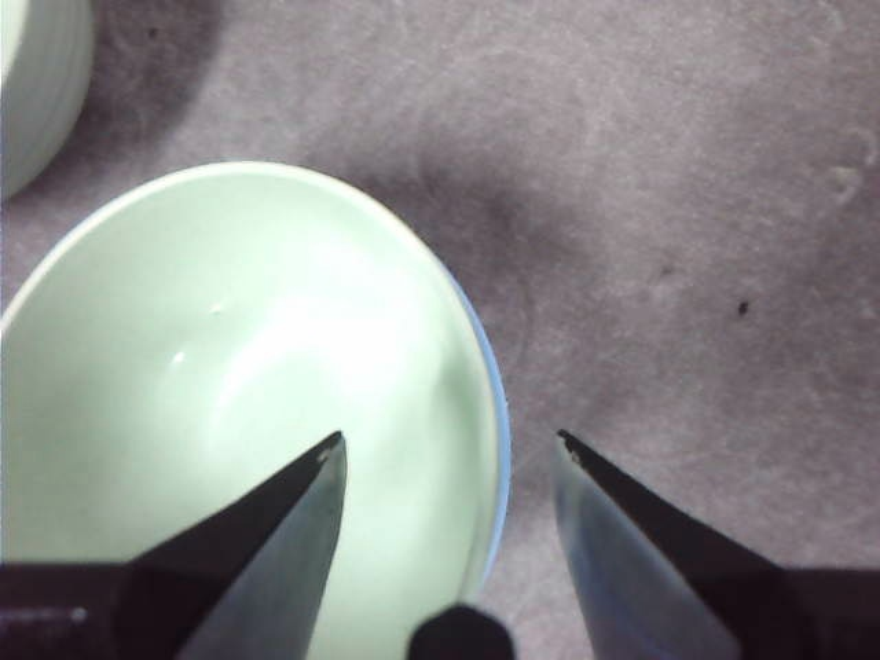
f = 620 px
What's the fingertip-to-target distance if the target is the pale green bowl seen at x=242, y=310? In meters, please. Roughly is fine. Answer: 0.09m
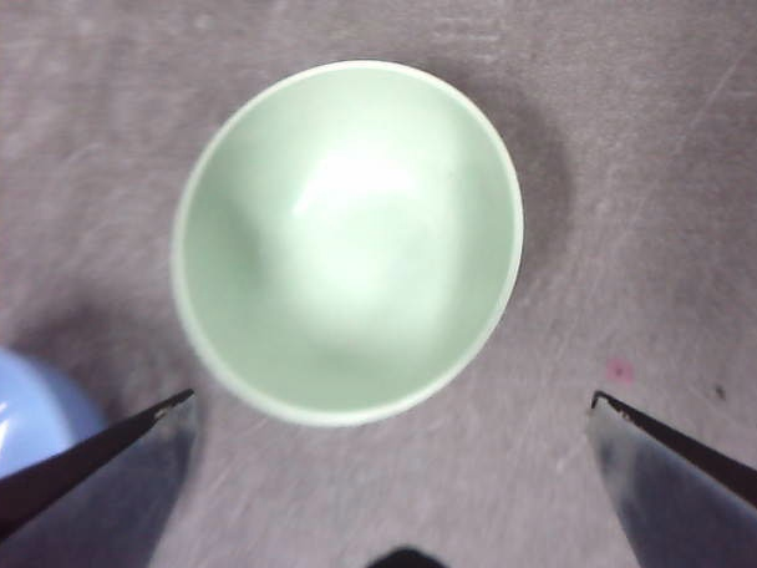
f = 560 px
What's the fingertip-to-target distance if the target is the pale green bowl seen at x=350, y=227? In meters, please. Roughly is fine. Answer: 0.14m
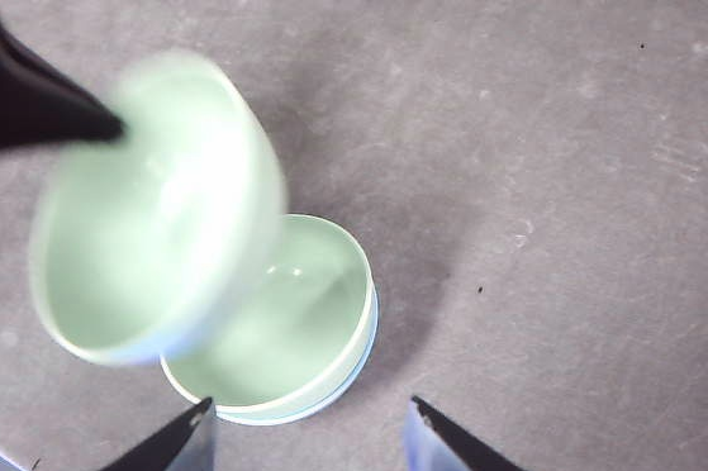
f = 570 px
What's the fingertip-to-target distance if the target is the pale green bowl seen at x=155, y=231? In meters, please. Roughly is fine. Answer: 0.19m
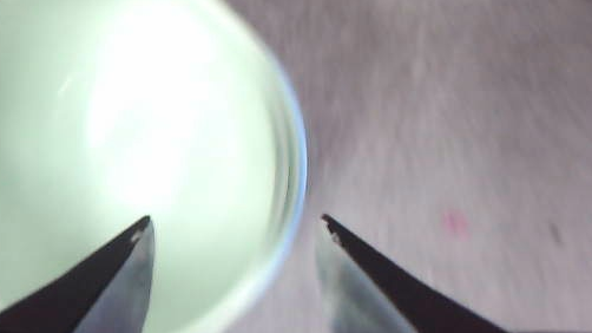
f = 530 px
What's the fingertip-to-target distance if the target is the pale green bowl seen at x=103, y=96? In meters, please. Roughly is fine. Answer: 0.13m
